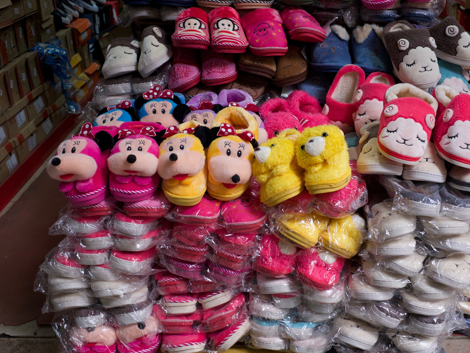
Between the red sheep slipper at (460, 132) and the blue slipper at (370, 49), the one lying at greater depth is the blue slipper.
The distance between the camera and the plush slipper at (406, 123) comes out to 98.5 cm.
From the lens, the pink minnie mouse slipper at (82, 166) is about 97.3 cm away.
The Euclidean distance from the red sheep slipper at (460, 132) to the pink minnie mouse slipper at (82, 166) measures 65.7 cm.
The distance between the lens and the spot at (291, 145) is 100.3 cm.
In this image, the depth of the spot at (354, 197) is roughly 103.9 cm.
In camera coordinates, the spot at (87, 200) has a depth of 100.4 cm.
